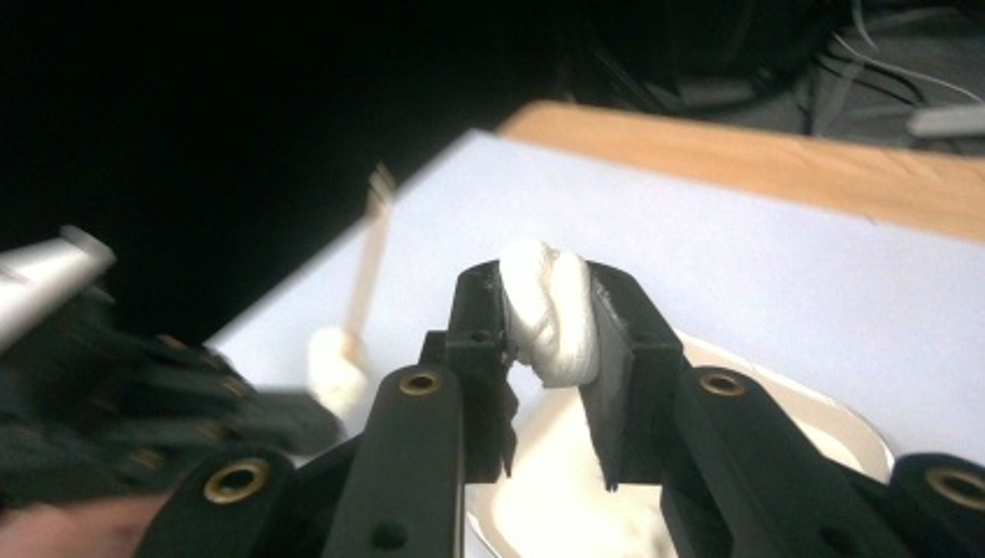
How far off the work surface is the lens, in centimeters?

About 25.4 cm

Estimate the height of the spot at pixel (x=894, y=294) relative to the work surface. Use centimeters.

About 0.0 cm

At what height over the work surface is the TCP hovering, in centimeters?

About 17.5 cm

